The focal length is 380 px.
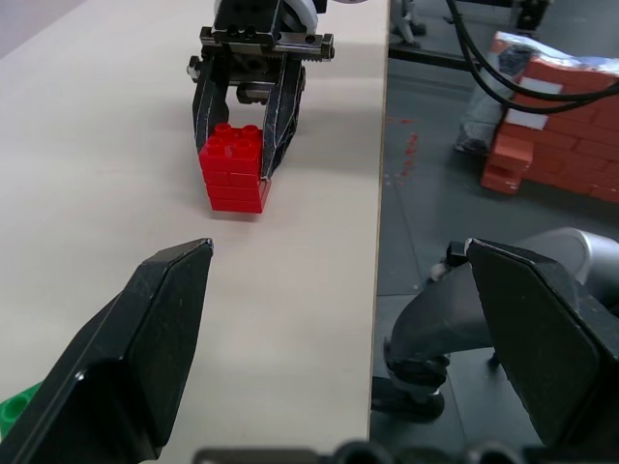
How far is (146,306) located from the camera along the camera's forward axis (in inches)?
2.58

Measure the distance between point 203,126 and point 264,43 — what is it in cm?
5.8

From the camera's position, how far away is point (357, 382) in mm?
174

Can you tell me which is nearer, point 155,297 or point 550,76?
point 155,297

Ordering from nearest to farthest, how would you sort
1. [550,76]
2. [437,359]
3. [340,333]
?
[340,333] → [437,359] → [550,76]

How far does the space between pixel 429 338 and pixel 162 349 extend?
462 millimetres

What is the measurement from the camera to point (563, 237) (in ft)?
1.177

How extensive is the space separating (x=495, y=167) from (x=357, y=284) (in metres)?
1.137

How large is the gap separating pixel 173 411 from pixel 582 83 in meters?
1.256

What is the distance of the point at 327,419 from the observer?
0.164m

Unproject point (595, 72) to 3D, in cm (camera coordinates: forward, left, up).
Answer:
(96.6, -73.4, 41.5)

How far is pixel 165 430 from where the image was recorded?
0.070 m

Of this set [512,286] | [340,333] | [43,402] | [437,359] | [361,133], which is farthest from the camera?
[437,359]

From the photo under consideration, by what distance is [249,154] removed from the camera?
204mm

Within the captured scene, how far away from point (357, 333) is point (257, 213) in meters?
0.093

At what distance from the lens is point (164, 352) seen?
0.070m

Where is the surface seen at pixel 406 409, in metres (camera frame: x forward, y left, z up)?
(0.767, -0.198, -0.357)

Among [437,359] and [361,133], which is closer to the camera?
[361,133]

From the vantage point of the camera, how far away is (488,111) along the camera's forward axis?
1.174 meters

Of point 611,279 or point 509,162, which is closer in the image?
point 611,279

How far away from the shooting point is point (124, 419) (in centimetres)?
6.2

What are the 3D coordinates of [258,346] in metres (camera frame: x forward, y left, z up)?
(0.185, 0.024, -0.055)
